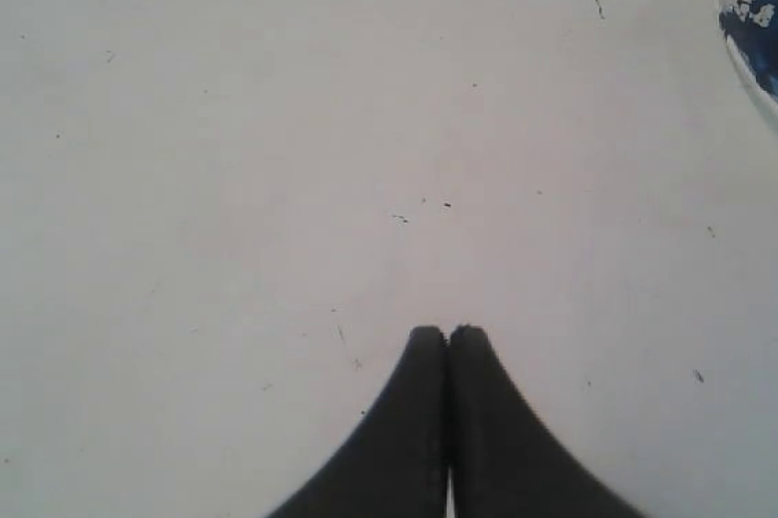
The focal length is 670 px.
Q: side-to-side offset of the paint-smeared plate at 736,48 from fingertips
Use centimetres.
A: 15.7 centimetres to the right
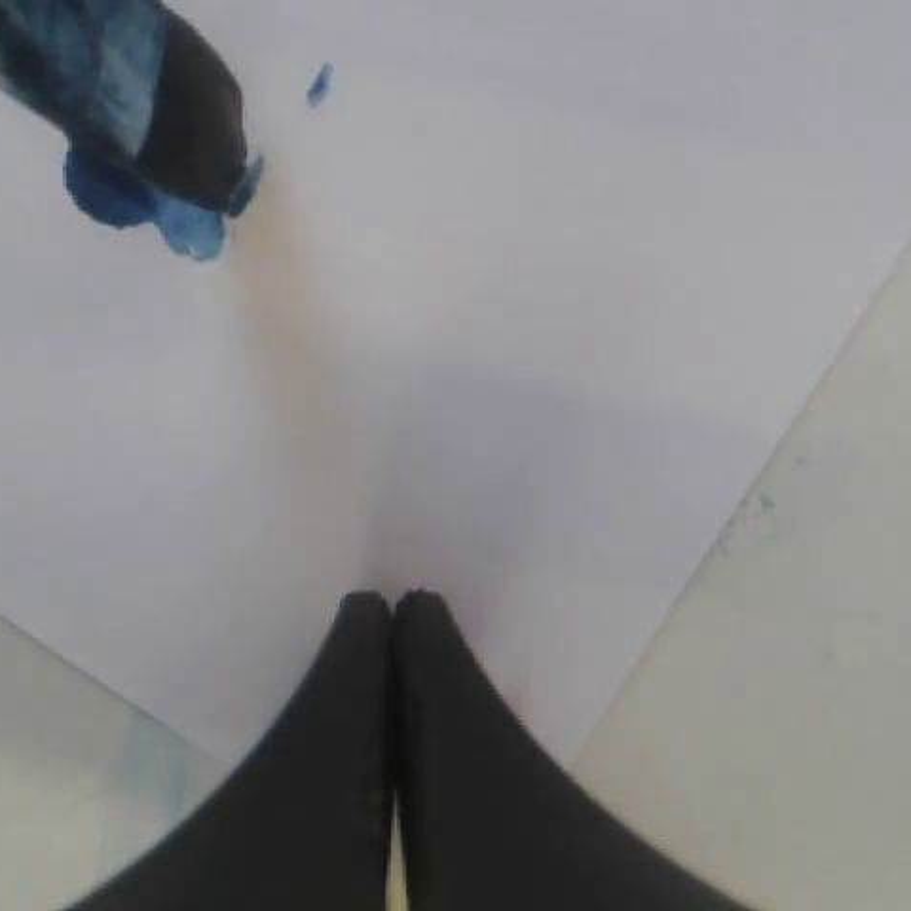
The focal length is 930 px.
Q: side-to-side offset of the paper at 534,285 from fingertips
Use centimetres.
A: 2.1 centimetres to the right
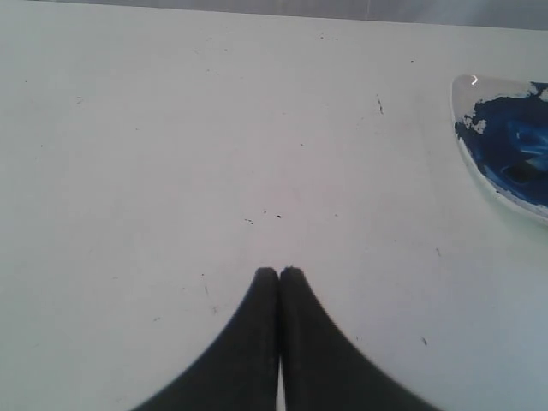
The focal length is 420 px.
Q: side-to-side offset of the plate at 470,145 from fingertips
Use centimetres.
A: 17.6 centimetres to the right
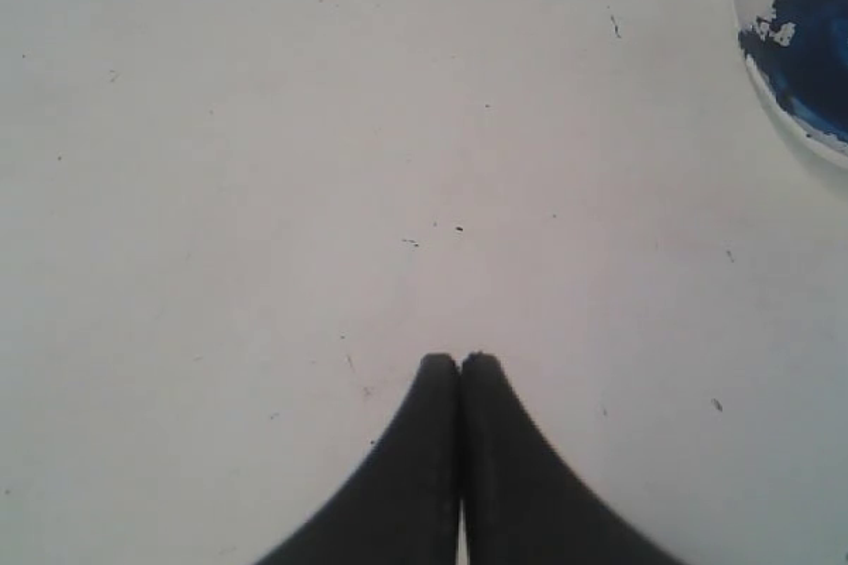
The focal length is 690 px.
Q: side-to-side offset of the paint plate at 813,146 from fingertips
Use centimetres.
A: 16.8 centimetres to the right
